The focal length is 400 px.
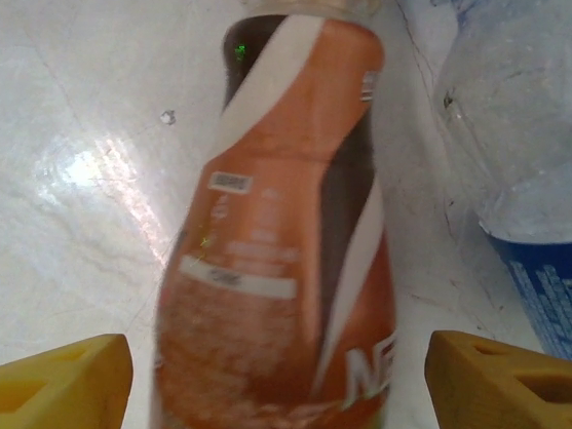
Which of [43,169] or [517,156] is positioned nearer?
[517,156]

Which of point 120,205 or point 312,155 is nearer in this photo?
point 312,155

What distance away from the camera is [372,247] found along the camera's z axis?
0.081 m

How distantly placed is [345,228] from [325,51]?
0.112ft

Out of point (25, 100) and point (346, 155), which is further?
point (25, 100)

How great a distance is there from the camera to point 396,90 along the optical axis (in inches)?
4.44

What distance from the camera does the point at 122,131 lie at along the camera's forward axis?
12.0 cm

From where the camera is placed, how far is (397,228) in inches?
4.81

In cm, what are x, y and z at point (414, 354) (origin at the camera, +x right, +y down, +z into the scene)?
(4.1, 4.5, 13.2)

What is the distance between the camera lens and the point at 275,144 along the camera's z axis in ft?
0.250

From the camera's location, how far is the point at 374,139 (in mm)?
116

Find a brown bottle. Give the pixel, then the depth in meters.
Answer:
(276, 264), 0.073 meters

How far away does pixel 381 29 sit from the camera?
109 mm

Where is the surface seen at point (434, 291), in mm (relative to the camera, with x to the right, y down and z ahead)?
(46, 24, 126)

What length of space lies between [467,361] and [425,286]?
50 mm

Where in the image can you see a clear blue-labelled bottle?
[533, 161]

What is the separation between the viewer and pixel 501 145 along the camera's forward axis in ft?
0.257

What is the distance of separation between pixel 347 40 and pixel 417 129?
46 mm

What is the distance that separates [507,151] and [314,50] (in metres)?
0.042
